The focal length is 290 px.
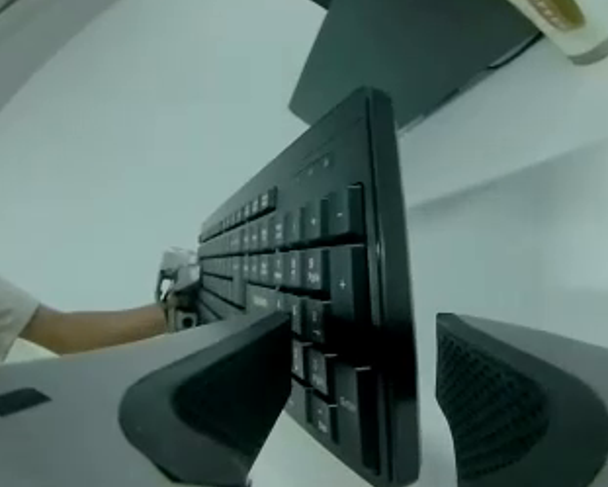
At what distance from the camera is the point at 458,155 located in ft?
1.022

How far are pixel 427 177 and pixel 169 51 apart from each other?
1.932 metres

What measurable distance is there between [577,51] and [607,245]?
18.3cm

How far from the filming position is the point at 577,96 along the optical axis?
6.10 inches

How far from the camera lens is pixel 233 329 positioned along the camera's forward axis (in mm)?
103

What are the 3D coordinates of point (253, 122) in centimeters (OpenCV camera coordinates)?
(-31.8, -68.8, 164.9)

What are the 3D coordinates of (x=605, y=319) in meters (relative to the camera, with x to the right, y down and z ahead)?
(0.134, 0.046, 0.097)

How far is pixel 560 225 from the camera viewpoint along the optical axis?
5.61 inches

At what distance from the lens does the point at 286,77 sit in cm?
171.7

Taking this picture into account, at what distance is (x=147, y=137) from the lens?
1542mm

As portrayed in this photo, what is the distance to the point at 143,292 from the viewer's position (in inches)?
58.82

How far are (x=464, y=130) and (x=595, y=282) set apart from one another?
0.286 meters

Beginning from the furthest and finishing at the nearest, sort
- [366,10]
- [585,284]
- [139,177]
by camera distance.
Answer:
[139,177] → [366,10] → [585,284]

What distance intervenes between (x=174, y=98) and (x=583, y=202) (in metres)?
1.900

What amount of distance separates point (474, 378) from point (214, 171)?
165.8 centimetres

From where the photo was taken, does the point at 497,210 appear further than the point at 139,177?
No

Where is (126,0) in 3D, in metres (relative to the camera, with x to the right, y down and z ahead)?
(-1.373, -1.565, 1.559)

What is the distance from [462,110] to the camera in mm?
365

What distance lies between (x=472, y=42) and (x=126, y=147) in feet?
5.737

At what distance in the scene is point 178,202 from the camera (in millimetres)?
1564

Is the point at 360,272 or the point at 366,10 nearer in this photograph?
the point at 360,272

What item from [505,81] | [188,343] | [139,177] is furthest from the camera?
[139,177]
